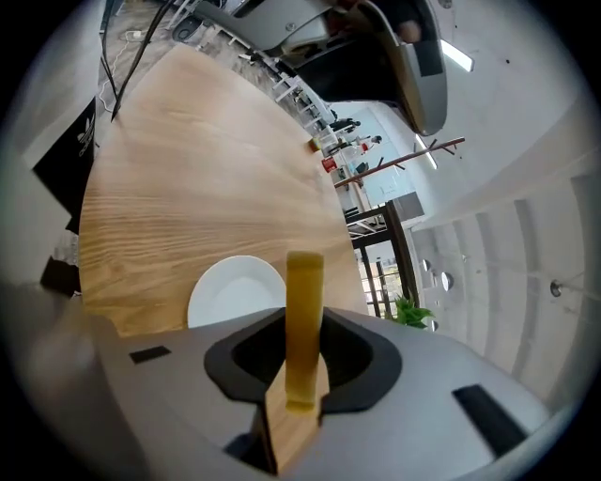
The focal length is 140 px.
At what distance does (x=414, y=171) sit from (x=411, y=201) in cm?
105.4

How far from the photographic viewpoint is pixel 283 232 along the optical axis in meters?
0.300

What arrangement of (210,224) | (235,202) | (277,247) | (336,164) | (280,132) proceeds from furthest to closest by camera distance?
(336,164) > (280,132) > (277,247) > (235,202) > (210,224)

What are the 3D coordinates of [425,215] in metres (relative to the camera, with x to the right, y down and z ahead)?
(4.087, -0.830, 3.887)

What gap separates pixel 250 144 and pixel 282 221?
0.195m

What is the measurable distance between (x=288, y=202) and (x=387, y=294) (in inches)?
320.82

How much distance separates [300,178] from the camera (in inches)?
17.17

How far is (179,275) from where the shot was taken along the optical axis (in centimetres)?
12.8

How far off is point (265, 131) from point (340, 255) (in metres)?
0.488

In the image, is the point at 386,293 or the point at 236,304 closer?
the point at 236,304

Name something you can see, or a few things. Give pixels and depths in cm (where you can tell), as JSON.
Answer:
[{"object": "plate", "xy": [230, 299], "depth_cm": 17.1}, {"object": "bread slice", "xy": [304, 291]}]

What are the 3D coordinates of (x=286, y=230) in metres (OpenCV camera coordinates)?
(-0.038, -0.021, 0.312)

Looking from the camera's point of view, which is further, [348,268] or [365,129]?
[365,129]

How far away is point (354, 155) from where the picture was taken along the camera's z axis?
506 mm

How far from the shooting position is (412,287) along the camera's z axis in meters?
0.651

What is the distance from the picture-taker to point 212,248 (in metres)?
0.170

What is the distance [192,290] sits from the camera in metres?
0.135

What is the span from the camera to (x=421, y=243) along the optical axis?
17.641 ft
